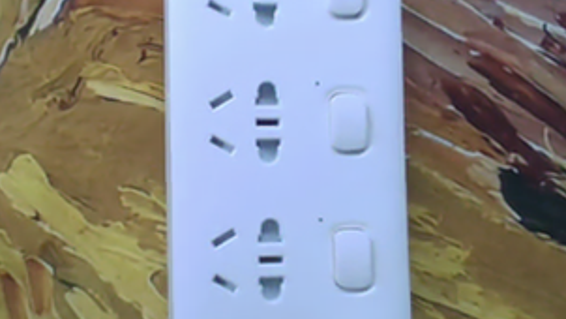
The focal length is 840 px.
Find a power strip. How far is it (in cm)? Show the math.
Pixel: (285, 102)
Endpoints: (169, 149), (403, 145)
Apparent span = sqrt((403 - 169)^2 + (149 - 145)^2) = 234 px
Real span ≈ 7.2 cm
Depth = focal length * real span / apparent span = 840 * 7.2 / 234 = 25.8 cm
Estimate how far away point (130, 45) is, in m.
0.283
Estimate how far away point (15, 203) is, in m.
0.277
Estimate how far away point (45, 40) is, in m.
0.280
